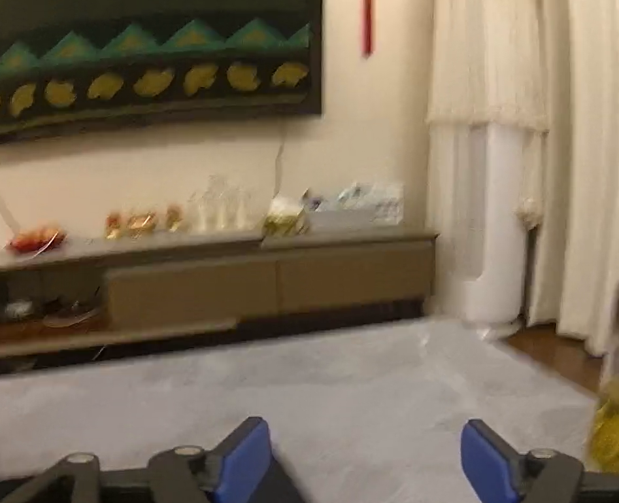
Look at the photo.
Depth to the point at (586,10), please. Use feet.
5.4 feet

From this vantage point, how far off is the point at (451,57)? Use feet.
6.7 feet

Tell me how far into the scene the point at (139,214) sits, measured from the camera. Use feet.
6.3 feet

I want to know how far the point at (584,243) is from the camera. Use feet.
6.1 feet

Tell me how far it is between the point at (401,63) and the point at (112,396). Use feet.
7.0 feet

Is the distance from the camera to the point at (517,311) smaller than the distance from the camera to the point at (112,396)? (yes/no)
No

